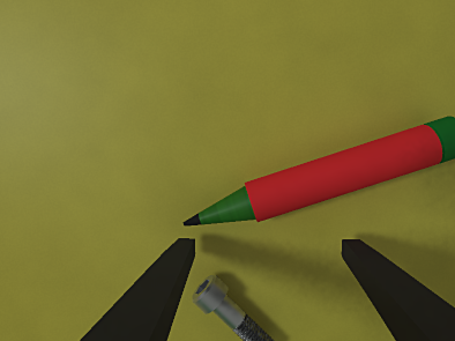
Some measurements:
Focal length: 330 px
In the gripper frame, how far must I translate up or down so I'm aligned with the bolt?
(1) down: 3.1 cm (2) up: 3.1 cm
1
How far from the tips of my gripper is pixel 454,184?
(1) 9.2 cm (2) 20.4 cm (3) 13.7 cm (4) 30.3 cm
1
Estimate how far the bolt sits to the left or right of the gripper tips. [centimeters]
Left: 1.6 cm
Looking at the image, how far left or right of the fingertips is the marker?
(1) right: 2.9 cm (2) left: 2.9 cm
1
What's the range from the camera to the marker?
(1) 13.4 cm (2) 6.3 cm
1
